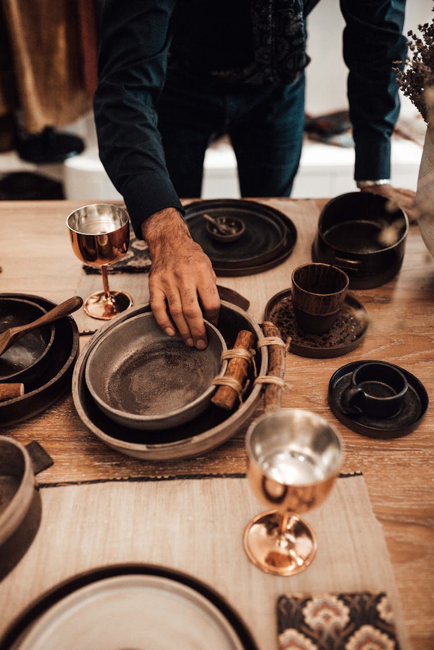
Let me know whether the stacked ceramic bowl near (160, 386) exceeds 0.13 metres in width.
Yes.
Measure longest side of the dark saucer near (327, 341).
About 0.141 metres.
Find the real distance, not the image one, between the dark saucer near (327, 341) and the stacked ceramic bowl near (160, 386).
About 0.241 metres.
